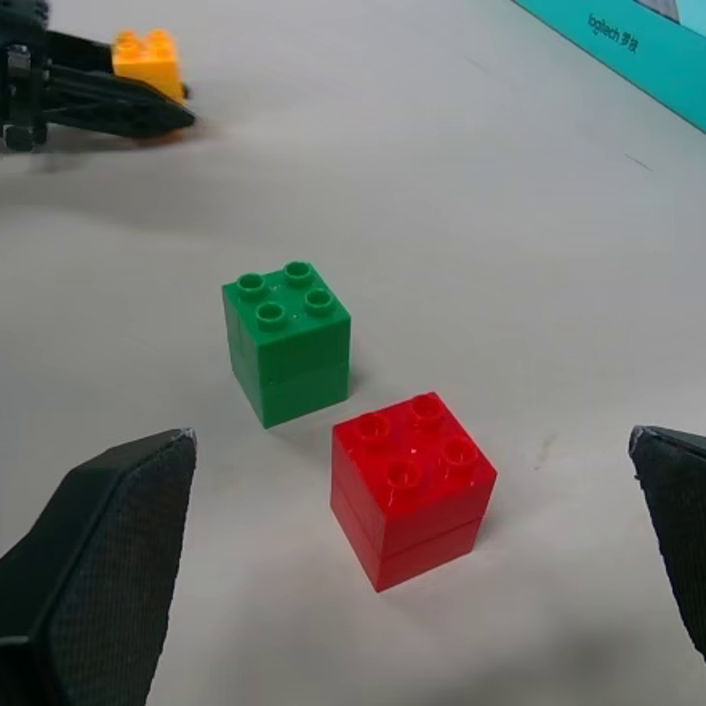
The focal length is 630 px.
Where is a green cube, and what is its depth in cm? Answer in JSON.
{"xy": [288, 327], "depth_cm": 18.1}
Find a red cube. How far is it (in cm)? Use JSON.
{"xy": [413, 481], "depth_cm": 14.6}
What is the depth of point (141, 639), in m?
0.08
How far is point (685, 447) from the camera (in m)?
0.09
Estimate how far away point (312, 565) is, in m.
0.17
